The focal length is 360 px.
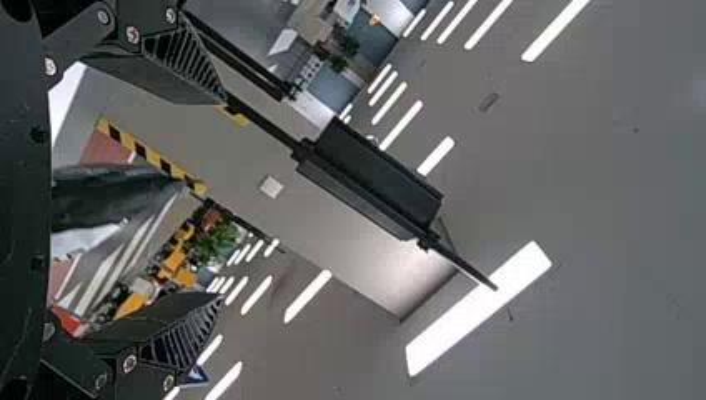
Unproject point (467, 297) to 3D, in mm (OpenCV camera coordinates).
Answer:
(787, 692, 2499)

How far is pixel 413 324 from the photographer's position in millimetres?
2833

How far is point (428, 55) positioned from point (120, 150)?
672.4 cm

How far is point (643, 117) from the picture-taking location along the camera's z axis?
2.16 m

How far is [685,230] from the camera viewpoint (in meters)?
1.60

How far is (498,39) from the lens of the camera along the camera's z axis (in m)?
5.03

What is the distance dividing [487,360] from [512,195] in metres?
1.27

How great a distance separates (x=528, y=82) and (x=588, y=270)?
7.703ft

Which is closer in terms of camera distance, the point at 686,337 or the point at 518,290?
the point at 686,337

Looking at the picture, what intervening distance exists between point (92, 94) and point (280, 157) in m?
1.14

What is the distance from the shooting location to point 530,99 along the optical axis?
11.059ft

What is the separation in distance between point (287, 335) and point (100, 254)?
2.64m

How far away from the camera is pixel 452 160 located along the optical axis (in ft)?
13.10

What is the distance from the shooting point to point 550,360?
1.75 metres

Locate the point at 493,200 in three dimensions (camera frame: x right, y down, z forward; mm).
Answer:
(1136, 23, 2921)

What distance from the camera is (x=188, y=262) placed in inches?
385.84

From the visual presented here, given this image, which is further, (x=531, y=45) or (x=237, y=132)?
(x=531, y=45)

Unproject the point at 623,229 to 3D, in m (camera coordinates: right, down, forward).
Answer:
(1.396, 0.161, 1.848)

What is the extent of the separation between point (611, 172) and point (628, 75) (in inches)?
33.96

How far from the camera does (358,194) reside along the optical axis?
5.581 feet

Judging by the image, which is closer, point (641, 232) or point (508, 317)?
point (641, 232)

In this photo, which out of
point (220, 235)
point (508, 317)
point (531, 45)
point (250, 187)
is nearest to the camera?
point (508, 317)

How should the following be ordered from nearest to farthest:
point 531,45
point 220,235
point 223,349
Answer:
point 531,45 → point 223,349 → point 220,235
